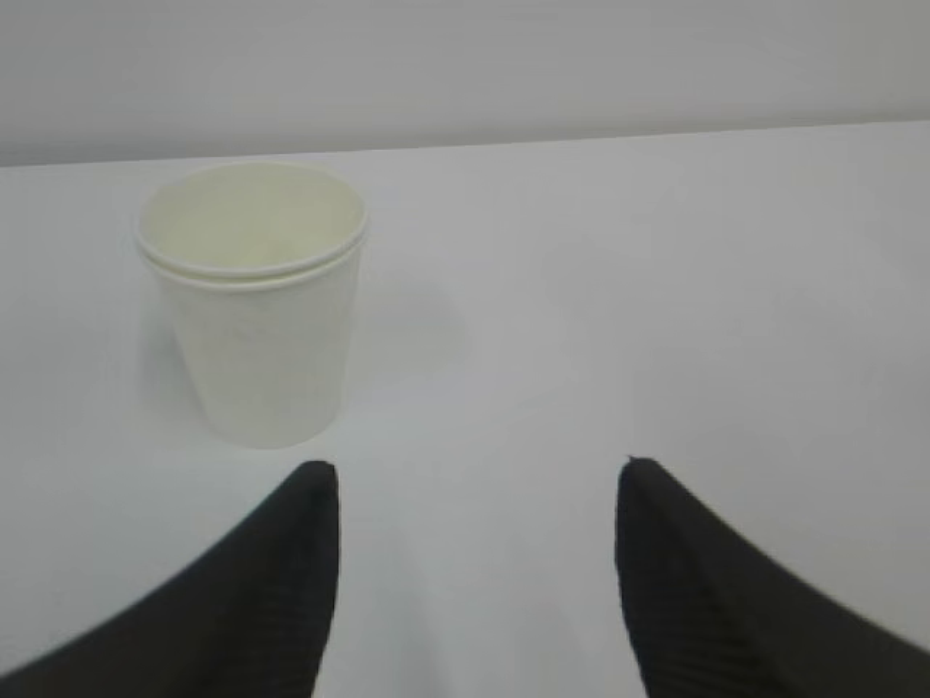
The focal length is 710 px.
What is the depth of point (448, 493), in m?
0.251
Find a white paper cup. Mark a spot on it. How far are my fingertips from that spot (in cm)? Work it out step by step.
Where the fingertips would meet: at (478, 513), depth ≈ 12.0 cm
White paper cup: at (250, 246), depth ≈ 25.7 cm
Ahead = object depth - fingertip depth = 25.7 - 12.0 = 13.7 cm
Right of the fingertips ≈ -7.9 cm
Down from the fingertips ≈ -6.0 cm
Total distance = sqrt(ahead^2 + right^2 + down^2) = sqrt(13.7^2 + (-7.9)^2 + (-6.0)^2) = 16.9 cm
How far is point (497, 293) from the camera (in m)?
0.348
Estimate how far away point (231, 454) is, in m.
0.258
